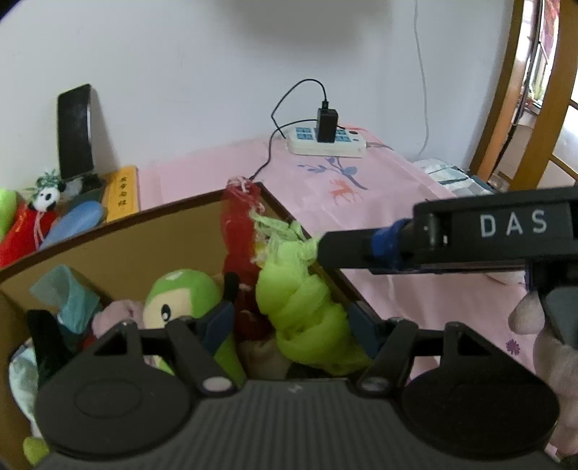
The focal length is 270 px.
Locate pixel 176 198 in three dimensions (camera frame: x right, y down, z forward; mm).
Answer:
(-199, -69, 404)

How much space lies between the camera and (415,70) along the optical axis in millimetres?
658

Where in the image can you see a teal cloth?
(67, 293)

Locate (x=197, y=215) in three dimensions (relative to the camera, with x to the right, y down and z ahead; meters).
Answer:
(-0.096, -0.024, 0.240)

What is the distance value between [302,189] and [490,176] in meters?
1.616

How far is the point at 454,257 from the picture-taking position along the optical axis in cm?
6.6

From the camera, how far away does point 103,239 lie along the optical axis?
19.7 cm

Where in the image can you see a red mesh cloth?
(238,231)

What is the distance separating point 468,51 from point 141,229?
3.879ft

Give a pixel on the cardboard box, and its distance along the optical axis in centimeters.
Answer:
(119, 249), 21.1 centimeters

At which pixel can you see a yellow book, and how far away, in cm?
(122, 193), 39.0 cm

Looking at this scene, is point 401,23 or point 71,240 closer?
point 71,240

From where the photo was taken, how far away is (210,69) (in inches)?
16.47

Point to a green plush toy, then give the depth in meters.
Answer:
[180, 293], 0.179 meters

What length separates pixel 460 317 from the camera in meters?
0.282

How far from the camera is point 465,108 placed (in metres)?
0.911

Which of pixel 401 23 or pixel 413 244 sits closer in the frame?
pixel 413 244

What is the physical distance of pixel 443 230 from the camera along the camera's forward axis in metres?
0.072

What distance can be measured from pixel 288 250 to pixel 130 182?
0.391 m

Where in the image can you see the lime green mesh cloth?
(296, 307)

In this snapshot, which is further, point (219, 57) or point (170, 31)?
point (219, 57)

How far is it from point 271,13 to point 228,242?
48.4cm

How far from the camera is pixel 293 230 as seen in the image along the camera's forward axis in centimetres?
20.5
